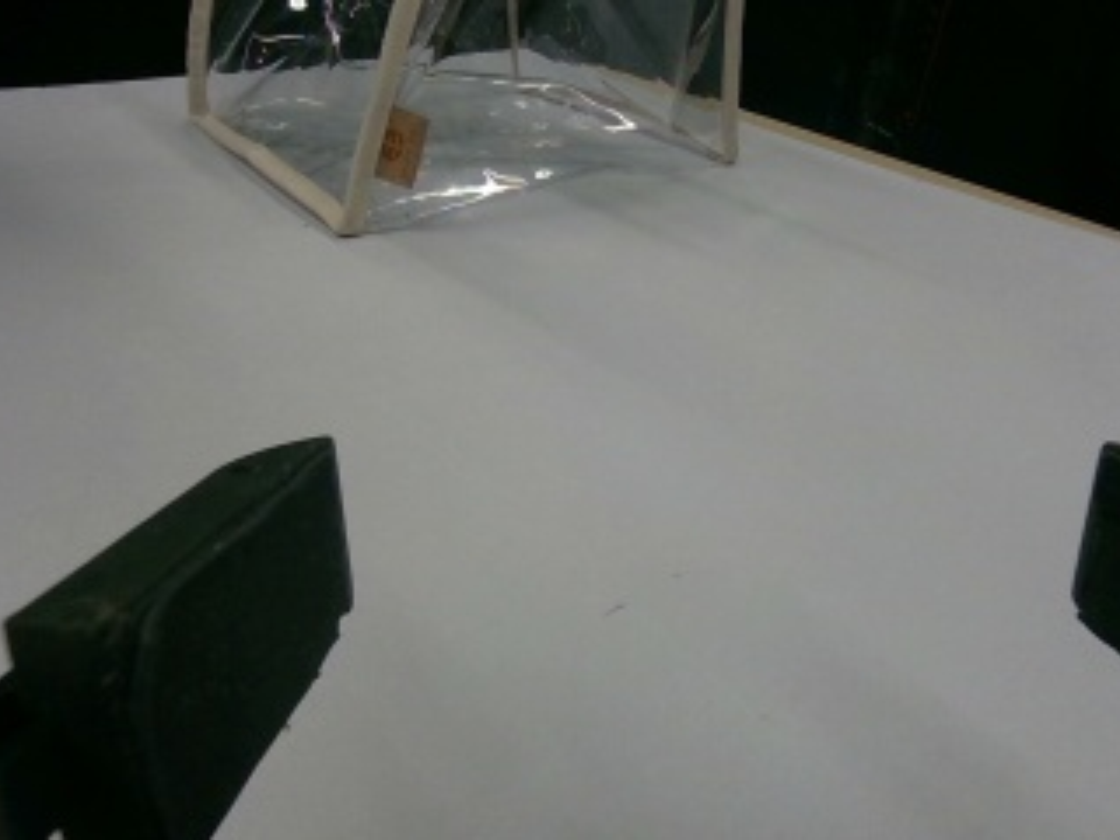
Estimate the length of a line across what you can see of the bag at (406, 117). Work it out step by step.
Actual size ~ 31.5 cm
Edge pixels: (194, 117), (733, 117)
Size in the image = 733 - 194 = 539 px
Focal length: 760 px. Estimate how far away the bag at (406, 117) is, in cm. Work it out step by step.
Depth = focal length * actual size / size in the image = 760 * 31.5 / 539 = 44.4 cm
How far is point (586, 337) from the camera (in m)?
0.285
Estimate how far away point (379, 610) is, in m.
0.175
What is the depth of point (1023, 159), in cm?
172.5
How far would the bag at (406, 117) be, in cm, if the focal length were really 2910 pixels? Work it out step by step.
Depth = focal length * actual size / size in the image = 2910 * 31.5 / 539 = 170.1 cm
